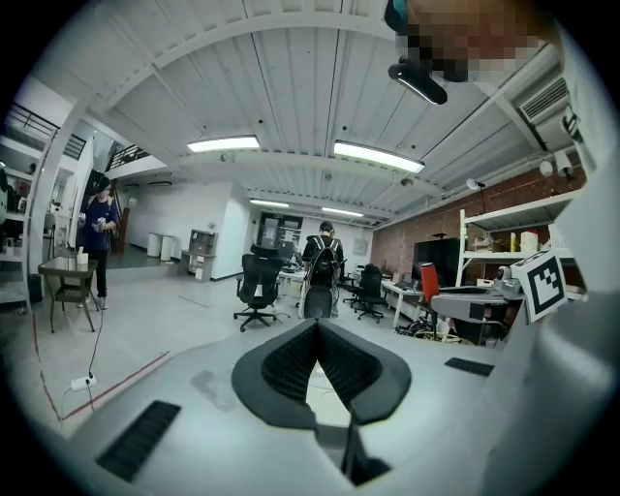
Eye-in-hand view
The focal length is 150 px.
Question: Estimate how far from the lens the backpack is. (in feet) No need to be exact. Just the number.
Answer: 5

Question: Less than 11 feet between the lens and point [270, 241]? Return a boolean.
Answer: false

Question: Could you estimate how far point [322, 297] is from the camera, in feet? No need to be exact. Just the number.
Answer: 5

